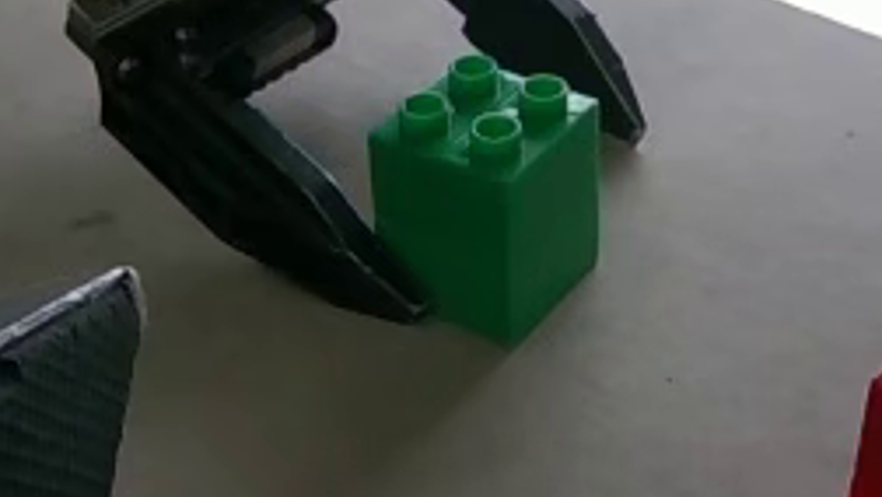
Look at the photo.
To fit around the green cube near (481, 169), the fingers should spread 4.1 cm.
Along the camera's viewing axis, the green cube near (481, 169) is 24.1 cm out.
